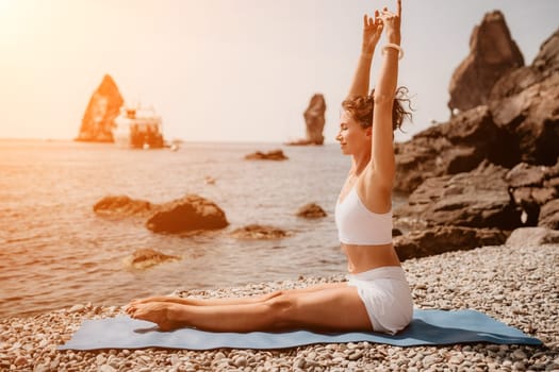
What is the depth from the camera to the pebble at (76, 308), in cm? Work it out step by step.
Edges: (69, 309), (84, 307)
Physical span parallel to the image plane ≈ 21.6 cm
Apparent span = √((84 - 69)² + (309 - 307)²) = 15 px
Focal length ≈ 500 px
Depth = focal length · physical span / apparent span = 500 · 21.6 / 15 = 720.0 cm
